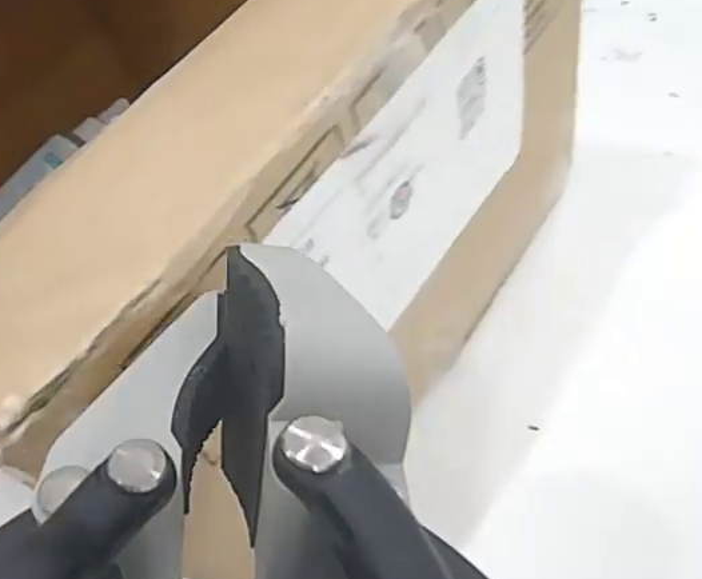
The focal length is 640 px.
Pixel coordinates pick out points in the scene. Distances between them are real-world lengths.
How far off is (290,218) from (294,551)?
0.300 feet

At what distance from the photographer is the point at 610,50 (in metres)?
0.365

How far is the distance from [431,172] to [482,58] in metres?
0.039

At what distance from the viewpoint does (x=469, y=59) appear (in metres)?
0.200

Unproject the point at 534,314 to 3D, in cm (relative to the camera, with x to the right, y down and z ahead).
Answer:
(7.5, 1.0, 28.2)

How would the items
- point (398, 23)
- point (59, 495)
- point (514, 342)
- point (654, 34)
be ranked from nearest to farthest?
point (59, 495) < point (398, 23) < point (514, 342) < point (654, 34)

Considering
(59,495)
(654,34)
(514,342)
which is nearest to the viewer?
(59,495)

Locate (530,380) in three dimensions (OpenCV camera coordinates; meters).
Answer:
(0.069, 0.036, 0.265)

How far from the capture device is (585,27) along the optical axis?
0.381 meters

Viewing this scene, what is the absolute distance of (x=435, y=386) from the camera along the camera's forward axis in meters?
0.270

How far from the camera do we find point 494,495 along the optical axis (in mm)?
241

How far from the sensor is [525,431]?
0.253 metres

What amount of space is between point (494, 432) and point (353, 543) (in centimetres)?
18.8

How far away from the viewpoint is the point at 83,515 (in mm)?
74

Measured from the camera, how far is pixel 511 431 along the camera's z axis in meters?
0.254

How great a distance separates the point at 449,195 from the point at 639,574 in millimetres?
138

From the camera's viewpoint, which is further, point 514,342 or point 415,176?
point 514,342

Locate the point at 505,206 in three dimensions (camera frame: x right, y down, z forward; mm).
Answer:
(58, -32, 261)

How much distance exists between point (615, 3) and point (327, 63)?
0.296m

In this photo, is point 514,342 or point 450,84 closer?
point 450,84

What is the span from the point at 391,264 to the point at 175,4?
0.717 ft

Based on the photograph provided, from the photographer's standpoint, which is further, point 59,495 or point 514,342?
point 514,342

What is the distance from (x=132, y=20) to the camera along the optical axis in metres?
0.349
